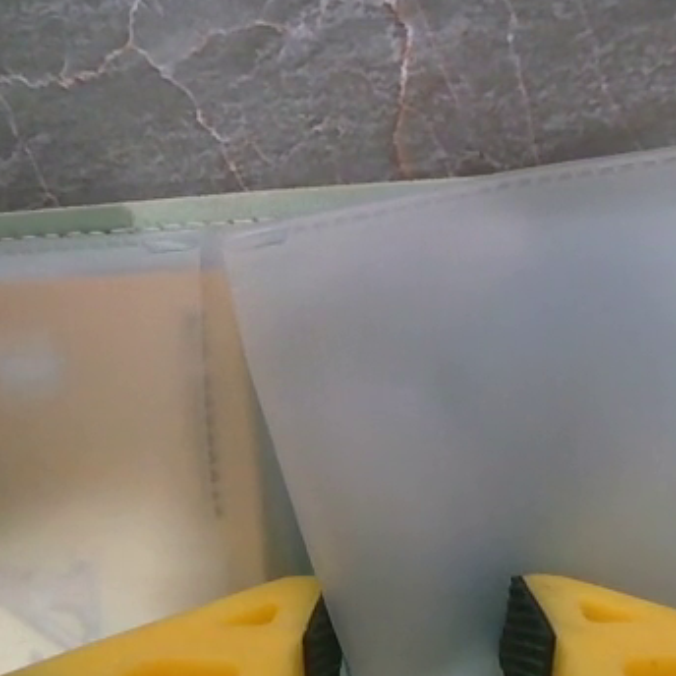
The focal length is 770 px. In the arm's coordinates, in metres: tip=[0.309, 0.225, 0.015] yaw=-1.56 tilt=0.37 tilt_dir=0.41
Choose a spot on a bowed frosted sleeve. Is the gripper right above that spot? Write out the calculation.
Bowed frosted sleeve: at (521, 386)
Where the gripper would land: (431, 606)
Gap right in the picture: about 0.011 m
Gap up in the picture: about 0.028 m
Picture right, in the arm's axes = (cos(yaw), sin(yaw)) = (cos(-1.56), sin(-1.56)) = (0.011, -1.000)
Picture up, in the arm's axes = (-sin(yaw), cos(yaw)) = (1.000, 0.011)
Move = gap right * picture right + gap up * picture up = 0.011 * (0.011, -1.000) + 0.028 * (1.000, 0.011) = (0.028, -0.011) m
New position = tip + move = (0.309, 0.225) + (0.028, -0.011) = (0.337, 0.214) m
Distance to move = sqrt(0.028^2 + (-0.011)^2) = 0.030 m
Lined up (within 0.02 m)? 0.030 >= 0.02, so no
